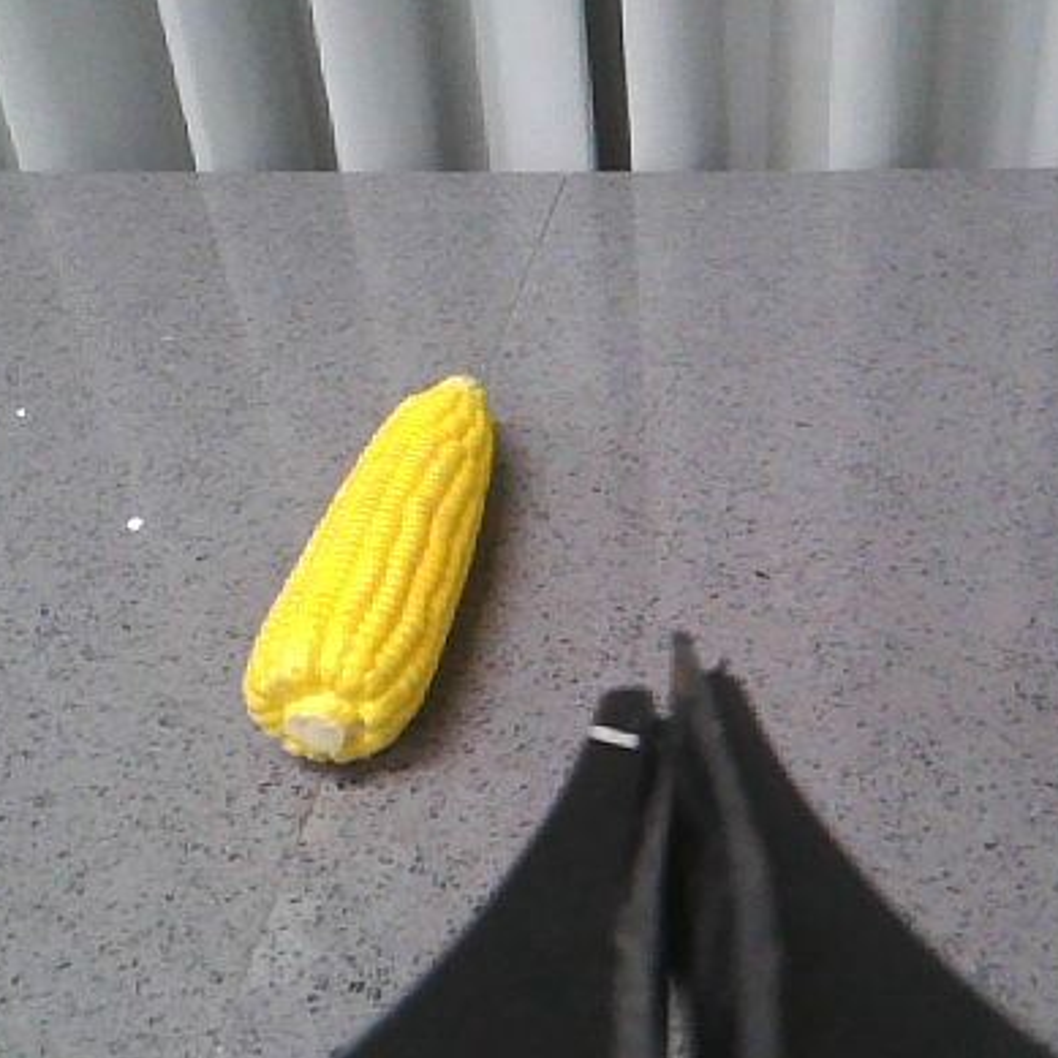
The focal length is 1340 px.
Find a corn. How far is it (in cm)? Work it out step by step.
Pixel: (349, 643)
Opposite edges: (313, 536), (458, 598)
Size in pixels = √((458 - 313)² + (598 - 536)²) = 158 px
Actual size ≈ 4.8 cm
Distance = focal length × actual size / size in pixels = 1340 × 4.8 / 158 = 40.7 cm
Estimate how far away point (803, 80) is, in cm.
74.8
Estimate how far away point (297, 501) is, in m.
0.501
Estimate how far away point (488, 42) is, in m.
0.751
